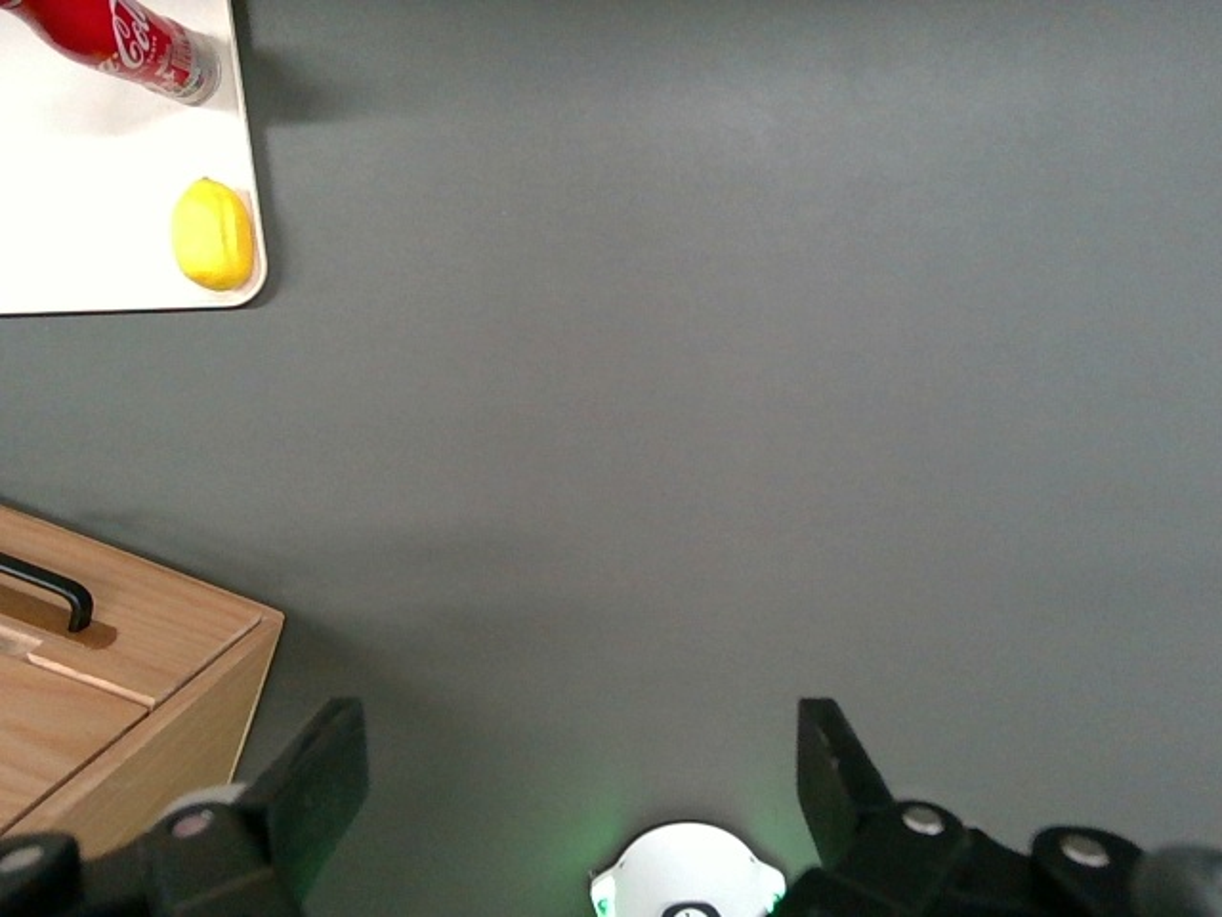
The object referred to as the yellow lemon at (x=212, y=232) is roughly 8.0 centimetres long.
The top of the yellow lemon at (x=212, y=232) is 3.8 centimetres above the work surface.
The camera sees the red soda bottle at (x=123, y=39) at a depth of 46.2 centimetres.
